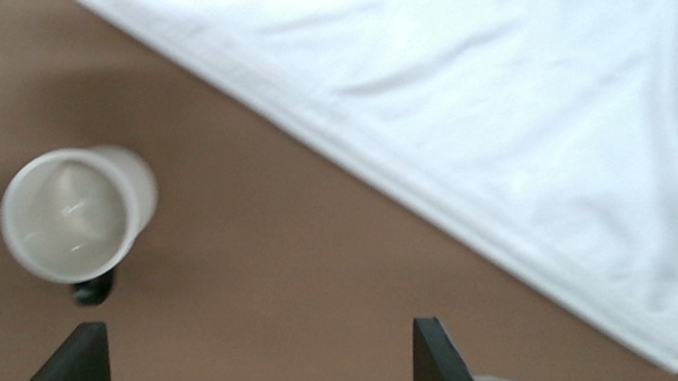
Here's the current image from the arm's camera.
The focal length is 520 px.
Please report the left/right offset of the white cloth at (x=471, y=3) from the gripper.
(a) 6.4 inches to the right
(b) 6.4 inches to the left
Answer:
(a)
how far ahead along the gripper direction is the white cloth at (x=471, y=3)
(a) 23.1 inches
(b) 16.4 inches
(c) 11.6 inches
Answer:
(c)
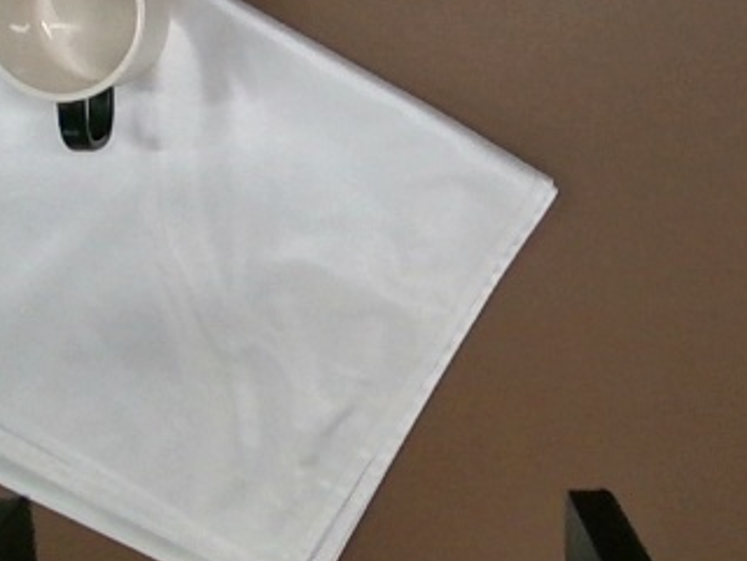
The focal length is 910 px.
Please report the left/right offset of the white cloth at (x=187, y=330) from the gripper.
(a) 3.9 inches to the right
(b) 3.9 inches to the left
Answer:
(b)
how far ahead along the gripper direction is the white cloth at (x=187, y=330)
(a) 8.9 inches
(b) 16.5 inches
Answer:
(b)
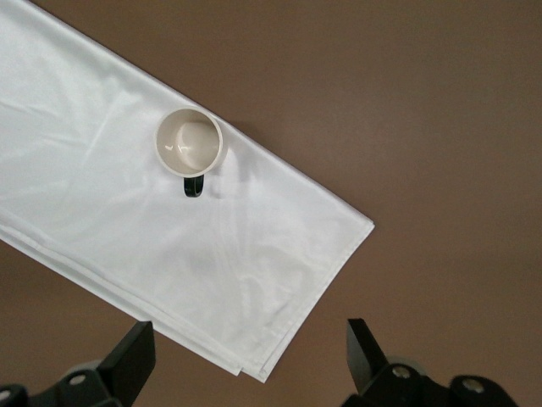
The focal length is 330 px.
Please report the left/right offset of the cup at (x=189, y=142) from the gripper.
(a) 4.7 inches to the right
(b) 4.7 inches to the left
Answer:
(b)
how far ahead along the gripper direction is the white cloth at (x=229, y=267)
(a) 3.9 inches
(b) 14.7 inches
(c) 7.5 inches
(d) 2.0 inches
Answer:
(b)
